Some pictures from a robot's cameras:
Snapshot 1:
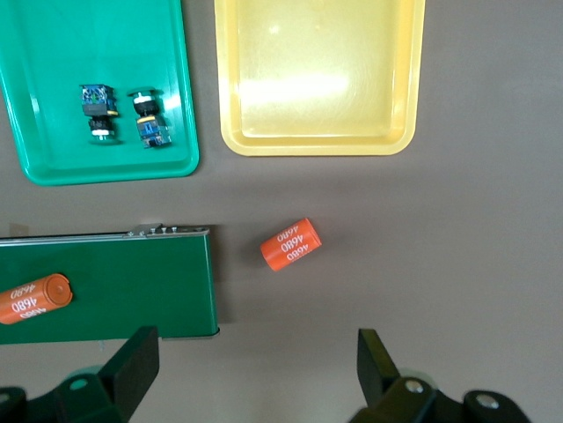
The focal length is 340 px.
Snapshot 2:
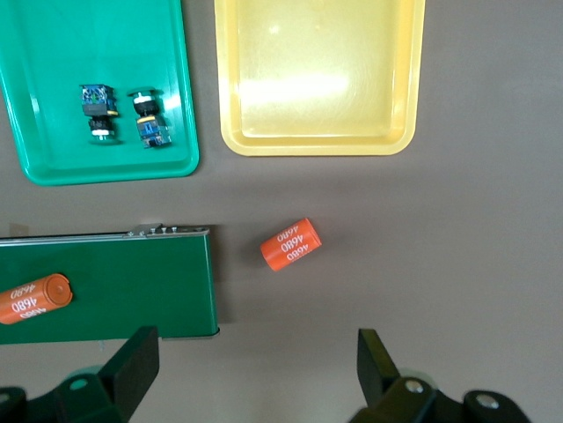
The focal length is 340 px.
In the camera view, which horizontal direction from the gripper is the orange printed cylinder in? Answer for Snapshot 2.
left

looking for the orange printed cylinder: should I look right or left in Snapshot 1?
left

